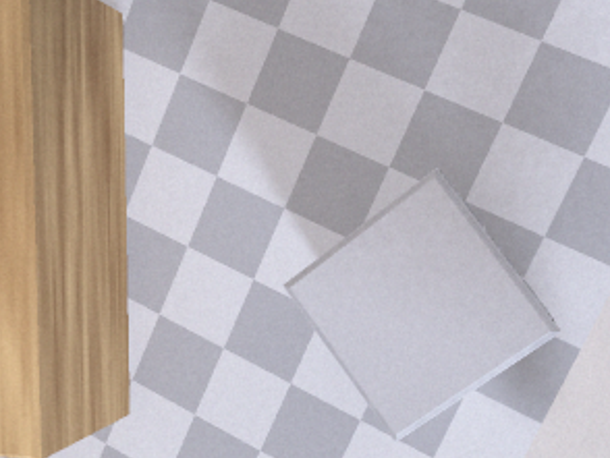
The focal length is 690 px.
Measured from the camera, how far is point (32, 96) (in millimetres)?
120

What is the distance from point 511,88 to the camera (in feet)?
0.42

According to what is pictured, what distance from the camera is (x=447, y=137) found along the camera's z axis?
0.432 ft

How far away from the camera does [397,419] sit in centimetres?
10.4

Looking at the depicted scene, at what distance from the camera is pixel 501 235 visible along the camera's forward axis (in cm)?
12.9

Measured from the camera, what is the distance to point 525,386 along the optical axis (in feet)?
0.42

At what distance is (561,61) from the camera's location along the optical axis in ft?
0.41

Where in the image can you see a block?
[420, 305]

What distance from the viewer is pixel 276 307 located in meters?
0.14
